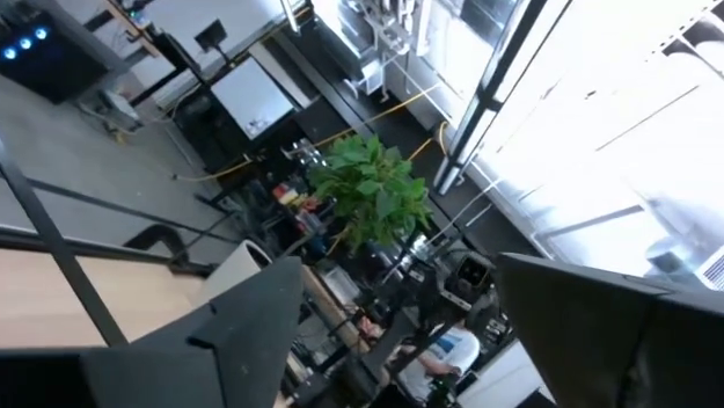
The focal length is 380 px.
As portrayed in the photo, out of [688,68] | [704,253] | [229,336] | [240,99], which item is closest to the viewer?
[229,336]

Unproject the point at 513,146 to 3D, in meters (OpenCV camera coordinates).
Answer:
(1.473, -0.556, 3.628)

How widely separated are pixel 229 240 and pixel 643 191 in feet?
11.212

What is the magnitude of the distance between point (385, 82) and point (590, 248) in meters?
2.852

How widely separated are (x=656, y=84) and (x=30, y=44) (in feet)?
11.195

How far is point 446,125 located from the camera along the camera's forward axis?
14.349ft

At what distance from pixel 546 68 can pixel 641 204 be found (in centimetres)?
124.6

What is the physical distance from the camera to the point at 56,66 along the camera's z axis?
2.130m

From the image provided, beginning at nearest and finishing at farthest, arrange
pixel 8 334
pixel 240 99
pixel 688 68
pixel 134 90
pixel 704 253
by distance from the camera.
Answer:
pixel 8 334
pixel 688 68
pixel 704 253
pixel 134 90
pixel 240 99

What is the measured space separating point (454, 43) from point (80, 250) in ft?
10.949

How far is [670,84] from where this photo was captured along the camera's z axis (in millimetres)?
2037

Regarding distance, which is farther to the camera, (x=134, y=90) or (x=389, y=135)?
(x=389, y=135)

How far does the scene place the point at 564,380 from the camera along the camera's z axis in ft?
0.245

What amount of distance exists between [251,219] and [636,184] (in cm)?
322.4

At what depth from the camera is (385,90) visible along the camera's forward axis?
4.379 metres

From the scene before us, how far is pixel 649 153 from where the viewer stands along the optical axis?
248.7cm

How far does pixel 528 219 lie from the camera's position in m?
4.329

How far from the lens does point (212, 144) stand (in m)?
3.700

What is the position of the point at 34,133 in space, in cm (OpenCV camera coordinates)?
(-168.2, -36.0, 191.3)

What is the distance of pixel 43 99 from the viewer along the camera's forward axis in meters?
2.248

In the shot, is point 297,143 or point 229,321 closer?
point 229,321

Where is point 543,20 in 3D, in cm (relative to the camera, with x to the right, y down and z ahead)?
(86.7, -87.5, 177.5)

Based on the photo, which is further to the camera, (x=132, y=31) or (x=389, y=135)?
(x=389, y=135)
